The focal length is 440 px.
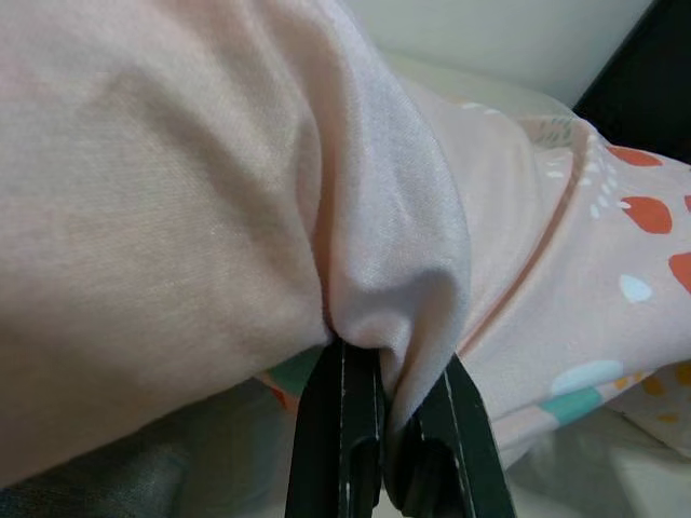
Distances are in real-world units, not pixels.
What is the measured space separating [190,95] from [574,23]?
1.025 meters

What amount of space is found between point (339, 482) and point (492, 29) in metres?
0.949

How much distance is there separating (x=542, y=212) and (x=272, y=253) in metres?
0.110

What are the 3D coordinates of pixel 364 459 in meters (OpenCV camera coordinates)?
(0.002, 0.032, 0.068)

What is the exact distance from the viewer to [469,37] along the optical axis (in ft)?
2.770

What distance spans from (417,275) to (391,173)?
0.055 feet

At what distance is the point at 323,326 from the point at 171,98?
4.3cm

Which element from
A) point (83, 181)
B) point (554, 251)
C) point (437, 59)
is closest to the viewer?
point (83, 181)

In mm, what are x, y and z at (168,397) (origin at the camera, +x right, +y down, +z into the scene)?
(-28, 22, 68)

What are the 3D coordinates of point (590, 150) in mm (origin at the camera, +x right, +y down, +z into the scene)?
(105, -46, 193)

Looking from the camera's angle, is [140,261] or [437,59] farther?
[437,59]

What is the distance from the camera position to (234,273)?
69mm

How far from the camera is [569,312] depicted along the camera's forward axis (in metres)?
0.130

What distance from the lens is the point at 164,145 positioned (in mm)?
62

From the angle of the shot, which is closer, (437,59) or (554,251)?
(554,251)

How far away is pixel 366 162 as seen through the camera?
0.067 metres

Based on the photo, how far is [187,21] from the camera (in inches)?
2.55

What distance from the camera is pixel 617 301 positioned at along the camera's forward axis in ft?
0.450

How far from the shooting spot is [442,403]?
73mm

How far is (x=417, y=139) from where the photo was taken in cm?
7.2

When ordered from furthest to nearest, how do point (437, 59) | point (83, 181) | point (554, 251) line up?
1. point (437, 59)
2. point (554, 251)
3. point (83, 181)

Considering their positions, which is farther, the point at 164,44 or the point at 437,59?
the point at 437,59

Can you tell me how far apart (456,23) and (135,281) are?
0.907 meters
